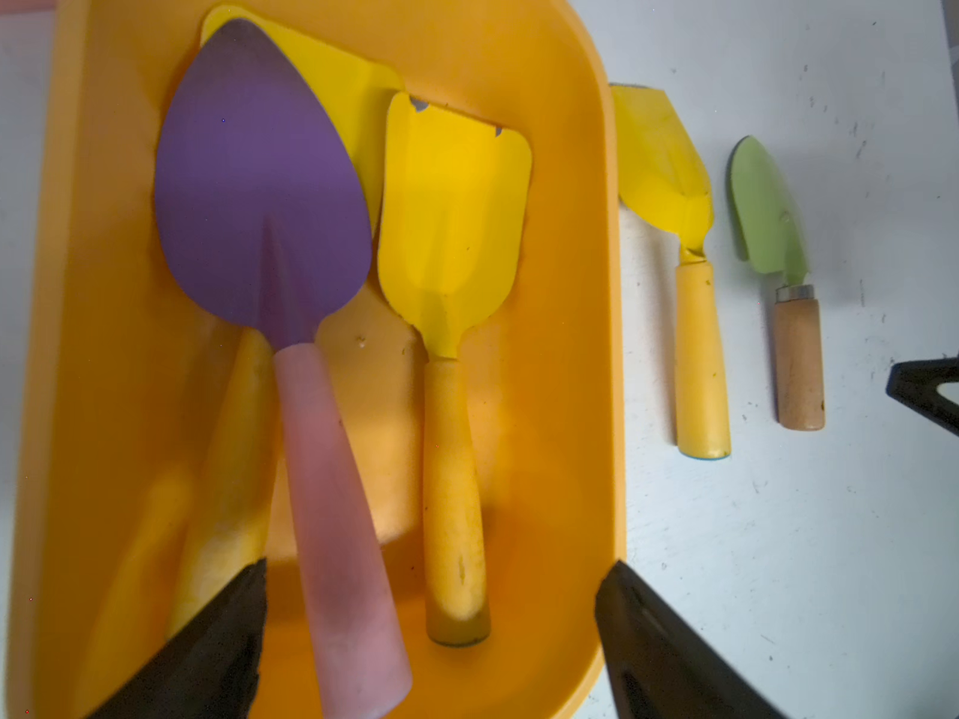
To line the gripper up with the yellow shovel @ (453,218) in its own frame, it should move 7 mm to the right and 57 mm up.
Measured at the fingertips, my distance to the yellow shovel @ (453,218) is 131 mm.
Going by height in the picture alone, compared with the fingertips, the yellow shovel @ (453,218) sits higher.
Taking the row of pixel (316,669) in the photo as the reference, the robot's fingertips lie above it.
